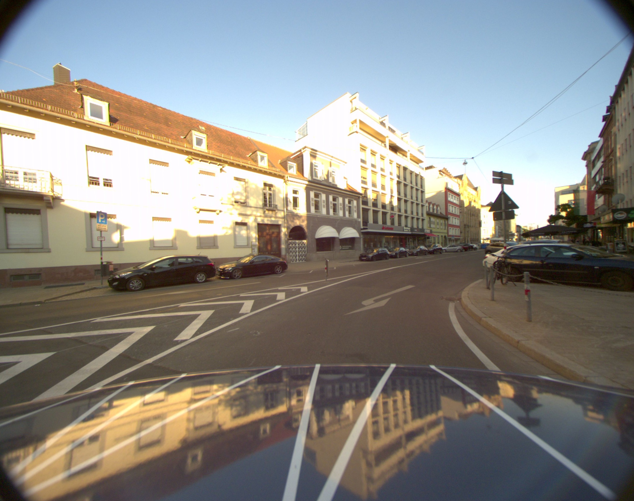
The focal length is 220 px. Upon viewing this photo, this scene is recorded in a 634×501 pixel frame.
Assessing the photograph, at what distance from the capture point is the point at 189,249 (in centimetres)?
1533

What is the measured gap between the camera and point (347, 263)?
21.8m

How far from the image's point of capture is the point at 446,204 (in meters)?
56.3

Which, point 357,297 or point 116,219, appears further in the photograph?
point 116,219

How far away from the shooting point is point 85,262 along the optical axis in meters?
11.8

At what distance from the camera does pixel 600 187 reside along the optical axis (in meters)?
27.3

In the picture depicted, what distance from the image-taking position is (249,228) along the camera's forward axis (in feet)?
60.5

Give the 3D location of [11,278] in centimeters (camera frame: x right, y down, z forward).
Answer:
(-1398, 114, 1016)

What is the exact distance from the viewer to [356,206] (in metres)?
28.9

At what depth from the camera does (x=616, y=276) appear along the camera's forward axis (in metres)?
6.39

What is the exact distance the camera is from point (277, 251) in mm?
20840

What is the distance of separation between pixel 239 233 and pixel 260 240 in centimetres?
199

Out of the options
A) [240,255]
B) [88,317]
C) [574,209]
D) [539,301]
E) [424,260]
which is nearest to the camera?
[539,301]

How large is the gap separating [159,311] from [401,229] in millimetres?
34642

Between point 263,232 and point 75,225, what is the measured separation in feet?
36.8

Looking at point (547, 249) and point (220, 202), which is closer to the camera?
point (547, 249)

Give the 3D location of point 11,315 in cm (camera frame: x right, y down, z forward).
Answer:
(-933, 191, 677)

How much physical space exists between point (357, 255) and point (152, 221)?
2184cm

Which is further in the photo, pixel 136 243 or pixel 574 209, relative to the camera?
pixel 574 209

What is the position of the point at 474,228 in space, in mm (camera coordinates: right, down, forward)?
(54546, -8620, 77531)

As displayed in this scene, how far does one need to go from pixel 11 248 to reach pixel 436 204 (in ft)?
201

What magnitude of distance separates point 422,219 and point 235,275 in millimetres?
43154

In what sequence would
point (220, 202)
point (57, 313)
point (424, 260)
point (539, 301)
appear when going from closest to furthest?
point (539, 301)
point (57, 313)
point (220, 202)
point (424, 260)
